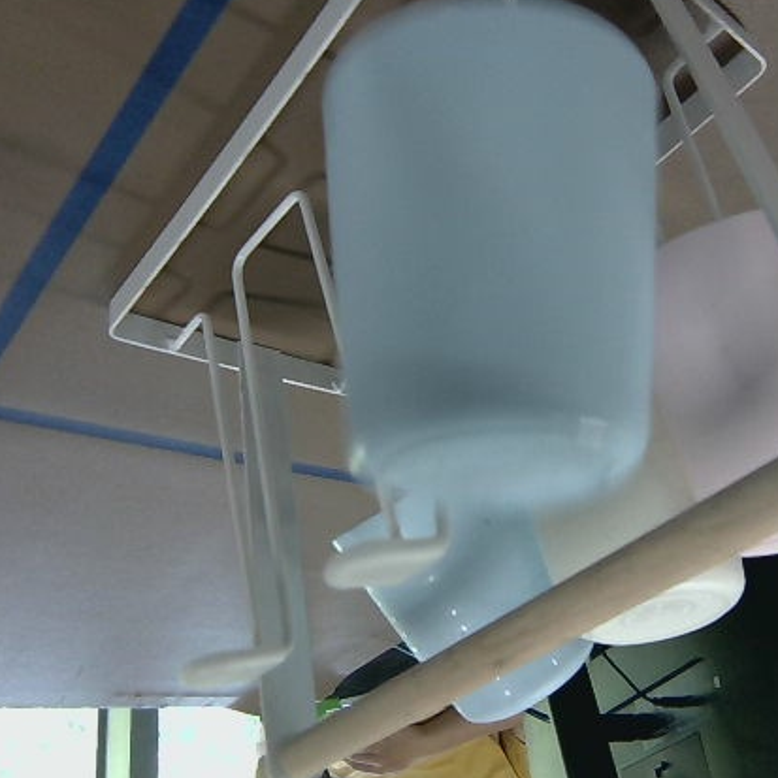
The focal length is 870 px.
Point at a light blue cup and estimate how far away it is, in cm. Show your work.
Location: (488, 125)
Edge pixels: (334, 250), (654, 250)
Apparent size = 654 - 334 = 320 px
Physical size ≈ 6.9 cm
Depth = focal length * physical size / apparent size = 870 * 6.9 / 320 = 18.8 cm
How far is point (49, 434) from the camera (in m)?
0.398
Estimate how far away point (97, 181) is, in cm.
29.2
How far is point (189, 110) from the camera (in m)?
0.277
